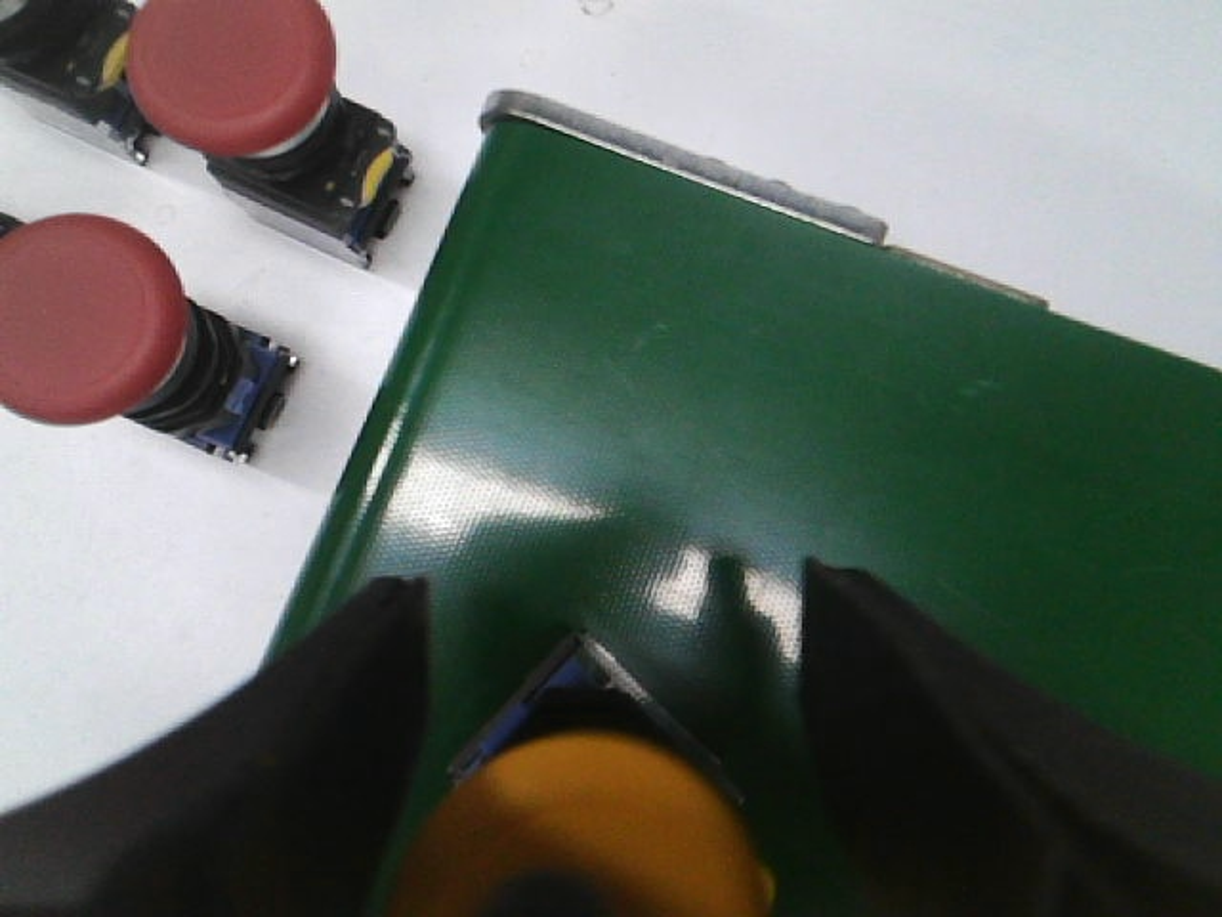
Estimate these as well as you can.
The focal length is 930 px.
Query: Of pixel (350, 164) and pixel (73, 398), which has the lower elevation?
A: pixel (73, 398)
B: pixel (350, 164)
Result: B
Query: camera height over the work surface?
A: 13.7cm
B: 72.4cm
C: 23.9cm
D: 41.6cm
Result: C
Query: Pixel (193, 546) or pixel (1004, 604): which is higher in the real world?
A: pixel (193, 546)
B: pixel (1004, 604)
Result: B
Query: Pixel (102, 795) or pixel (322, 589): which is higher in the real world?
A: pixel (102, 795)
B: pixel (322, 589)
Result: A
